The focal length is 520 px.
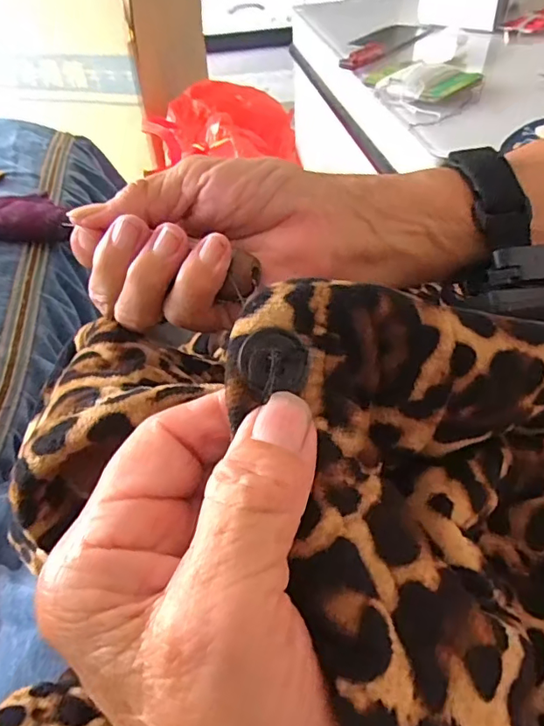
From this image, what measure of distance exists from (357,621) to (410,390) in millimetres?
78

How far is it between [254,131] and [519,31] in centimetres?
65.6

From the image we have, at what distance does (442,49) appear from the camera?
847 mm

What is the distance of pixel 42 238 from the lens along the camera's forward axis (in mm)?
608

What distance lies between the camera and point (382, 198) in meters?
0.236

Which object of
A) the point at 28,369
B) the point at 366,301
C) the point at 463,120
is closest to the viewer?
the point at 366,301

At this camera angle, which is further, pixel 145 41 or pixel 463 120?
pixel 145 41

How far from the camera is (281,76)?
2486 millimetres

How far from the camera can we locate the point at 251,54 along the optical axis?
2409 mm

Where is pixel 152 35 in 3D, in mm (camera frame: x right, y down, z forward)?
(-338, -928, 1479)

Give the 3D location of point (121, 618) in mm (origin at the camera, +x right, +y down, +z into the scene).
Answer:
(-33, 55, 113)

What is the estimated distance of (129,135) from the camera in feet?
4.465

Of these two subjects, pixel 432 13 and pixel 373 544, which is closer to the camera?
pixel 373 544

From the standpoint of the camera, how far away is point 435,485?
176mm

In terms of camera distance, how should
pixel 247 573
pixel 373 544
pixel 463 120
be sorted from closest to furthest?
1. pixel 247 573
2. pixel 373 544
3. pixel 463 120

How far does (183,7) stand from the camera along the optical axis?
4.933ft

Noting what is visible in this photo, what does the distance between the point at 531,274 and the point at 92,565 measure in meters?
0.209

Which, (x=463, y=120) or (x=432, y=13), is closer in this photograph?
(x=463, y=120)

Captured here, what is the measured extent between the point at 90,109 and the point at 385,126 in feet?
2.996

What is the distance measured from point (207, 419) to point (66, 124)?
4.917ft

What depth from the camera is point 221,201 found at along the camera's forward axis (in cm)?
22.0

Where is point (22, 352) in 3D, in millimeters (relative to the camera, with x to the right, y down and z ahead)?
(-241, -10, 504)

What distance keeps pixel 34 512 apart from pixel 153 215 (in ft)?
0.413
